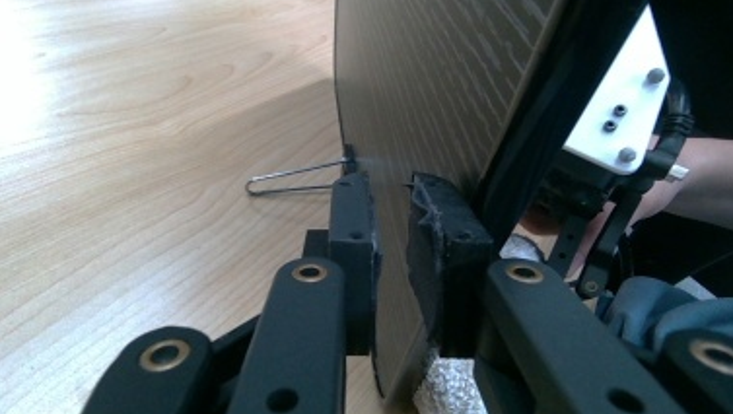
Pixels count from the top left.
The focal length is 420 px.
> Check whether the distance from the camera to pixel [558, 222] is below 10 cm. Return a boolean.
false
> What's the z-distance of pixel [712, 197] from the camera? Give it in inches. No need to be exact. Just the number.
12
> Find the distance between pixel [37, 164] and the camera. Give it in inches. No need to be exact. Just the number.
9
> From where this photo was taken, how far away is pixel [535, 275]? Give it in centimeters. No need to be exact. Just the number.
8
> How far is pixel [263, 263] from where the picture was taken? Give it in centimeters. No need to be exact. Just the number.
24
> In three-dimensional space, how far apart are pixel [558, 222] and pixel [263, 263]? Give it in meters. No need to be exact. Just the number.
0.16
